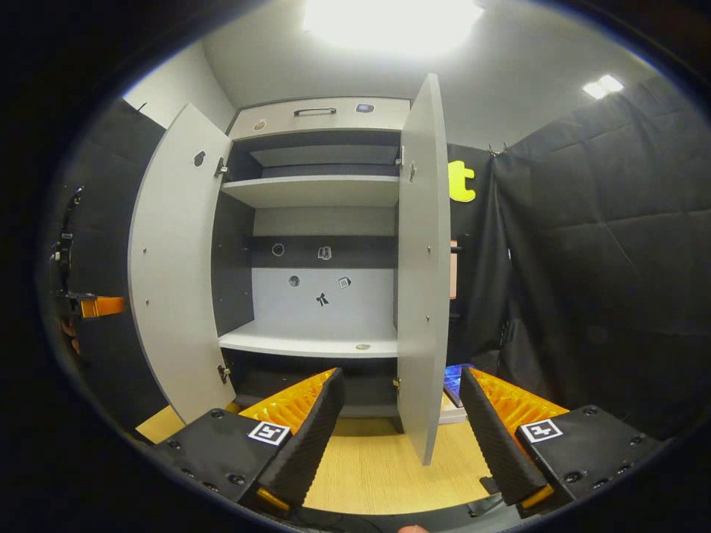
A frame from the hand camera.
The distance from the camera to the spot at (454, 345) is 1064 millimeters.
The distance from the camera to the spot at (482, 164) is 1088 millimeters.
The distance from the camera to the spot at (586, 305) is 500 millimeters.
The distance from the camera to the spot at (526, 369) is 766 millimeters.
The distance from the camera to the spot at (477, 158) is 1094 millimeters.
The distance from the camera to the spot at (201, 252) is 487 millimeters.
